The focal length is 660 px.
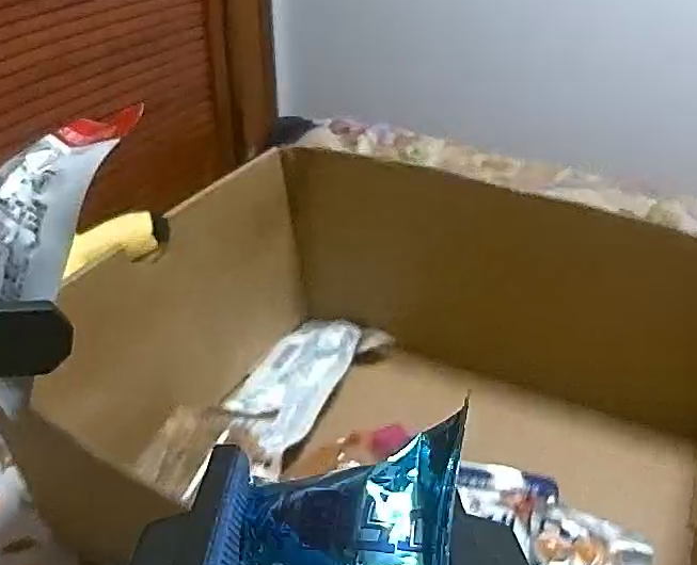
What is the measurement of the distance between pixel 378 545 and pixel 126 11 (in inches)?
43.14

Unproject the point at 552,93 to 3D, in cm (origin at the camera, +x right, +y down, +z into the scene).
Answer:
(64.0, -59.3, 193.2)

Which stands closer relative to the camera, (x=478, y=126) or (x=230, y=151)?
(x=230, y=151)

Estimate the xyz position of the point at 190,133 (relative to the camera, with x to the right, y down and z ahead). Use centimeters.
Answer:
(-30.5, -29.0, 122.7)

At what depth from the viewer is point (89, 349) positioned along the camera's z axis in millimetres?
283

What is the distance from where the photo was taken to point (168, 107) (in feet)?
3.779

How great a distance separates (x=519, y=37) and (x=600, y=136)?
1.307 ft

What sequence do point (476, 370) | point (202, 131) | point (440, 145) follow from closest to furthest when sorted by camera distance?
1. point (476, 370)
2. point (202, 131)
3. point (440, 145)

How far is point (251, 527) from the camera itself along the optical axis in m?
0.103

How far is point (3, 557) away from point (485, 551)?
0.958 ft

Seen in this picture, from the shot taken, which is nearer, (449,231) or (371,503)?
(371,503)

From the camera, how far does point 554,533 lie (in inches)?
10.89

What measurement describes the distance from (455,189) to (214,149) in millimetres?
1033

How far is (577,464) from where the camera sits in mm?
332

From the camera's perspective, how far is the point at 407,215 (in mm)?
372

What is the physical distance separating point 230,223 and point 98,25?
0.783 m

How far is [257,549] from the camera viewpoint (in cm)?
10.0

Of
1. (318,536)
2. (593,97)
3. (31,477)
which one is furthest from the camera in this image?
(593,97)

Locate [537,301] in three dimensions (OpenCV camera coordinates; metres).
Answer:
(0.105, 0.010, 0.354)

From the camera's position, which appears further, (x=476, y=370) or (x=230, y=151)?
(x=230, y=151)

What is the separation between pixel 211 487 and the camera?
0.101m

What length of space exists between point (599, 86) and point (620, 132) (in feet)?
0.523

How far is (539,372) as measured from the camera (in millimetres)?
373
